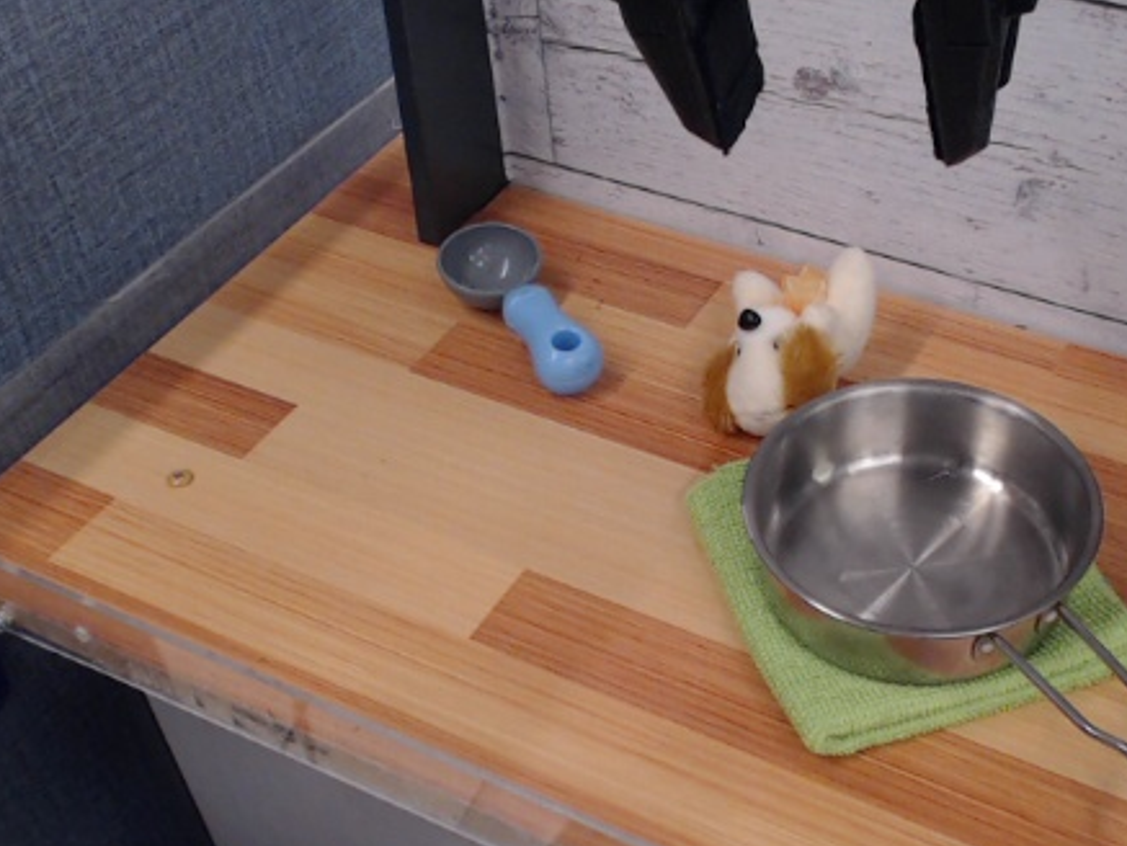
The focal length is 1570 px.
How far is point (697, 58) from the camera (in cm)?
32.7
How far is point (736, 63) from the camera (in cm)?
34.5
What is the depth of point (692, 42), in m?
0.324
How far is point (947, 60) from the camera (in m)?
0.302
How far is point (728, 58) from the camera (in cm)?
34.1
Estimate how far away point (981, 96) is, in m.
0.308
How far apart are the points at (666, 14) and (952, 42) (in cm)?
6.0
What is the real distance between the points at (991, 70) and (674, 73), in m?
0.069
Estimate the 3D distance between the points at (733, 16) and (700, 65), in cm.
1.9
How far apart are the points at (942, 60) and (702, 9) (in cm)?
5.5
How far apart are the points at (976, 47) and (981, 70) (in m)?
0.006
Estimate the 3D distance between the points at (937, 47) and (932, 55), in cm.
0.2
